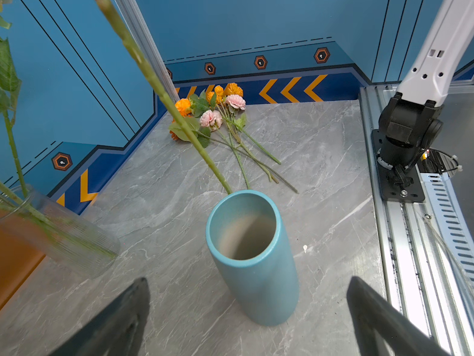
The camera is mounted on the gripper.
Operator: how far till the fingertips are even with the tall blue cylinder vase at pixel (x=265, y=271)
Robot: approximately 59 millimetres
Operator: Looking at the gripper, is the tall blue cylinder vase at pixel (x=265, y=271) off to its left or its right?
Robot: right
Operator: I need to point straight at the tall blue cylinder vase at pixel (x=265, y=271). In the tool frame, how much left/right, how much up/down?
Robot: 16 millimetres right / 62 millimetres down
